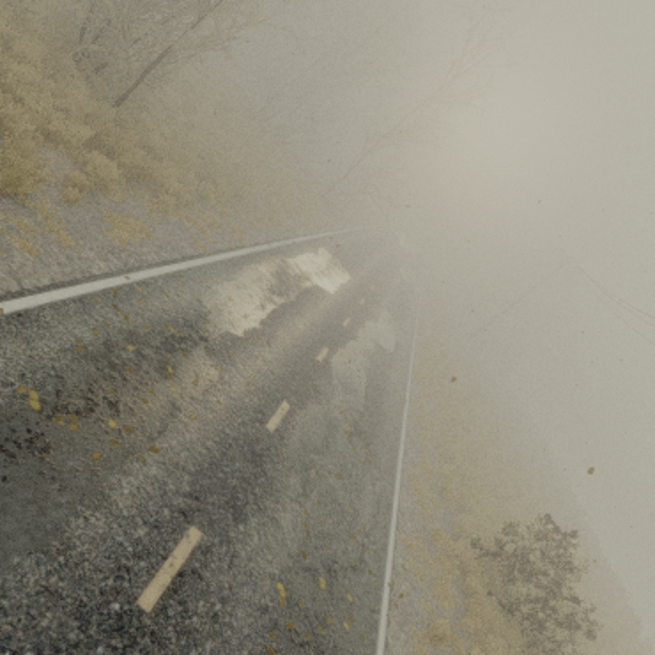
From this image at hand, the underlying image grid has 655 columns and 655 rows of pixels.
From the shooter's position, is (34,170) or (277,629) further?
(34,170)

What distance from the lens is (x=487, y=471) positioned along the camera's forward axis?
907 inches

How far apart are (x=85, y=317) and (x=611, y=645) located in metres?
21.3

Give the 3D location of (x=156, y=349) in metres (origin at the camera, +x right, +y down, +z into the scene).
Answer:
(-2.71, 0.43, 9.89)

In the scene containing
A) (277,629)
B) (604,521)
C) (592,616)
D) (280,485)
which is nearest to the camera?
(277,629)

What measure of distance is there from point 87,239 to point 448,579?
34.7 ft

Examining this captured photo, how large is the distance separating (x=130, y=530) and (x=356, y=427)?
27.7ft

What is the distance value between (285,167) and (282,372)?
23304 millimetres

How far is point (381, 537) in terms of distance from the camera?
11.4 metres

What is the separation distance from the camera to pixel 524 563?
45.2 feet

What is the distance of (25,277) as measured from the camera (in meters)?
9.07

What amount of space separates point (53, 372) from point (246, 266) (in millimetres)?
9405

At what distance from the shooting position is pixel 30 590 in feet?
17.3

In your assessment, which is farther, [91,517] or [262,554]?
[262,554]

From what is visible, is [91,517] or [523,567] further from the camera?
[523,567]

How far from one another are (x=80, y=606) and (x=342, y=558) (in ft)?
16.5

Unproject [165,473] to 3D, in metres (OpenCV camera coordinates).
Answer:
(-2.09, 1.97, 7.74)

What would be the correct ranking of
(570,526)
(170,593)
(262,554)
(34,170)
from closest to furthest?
(170,593) < (262,554) < (34,170) < (570,526)
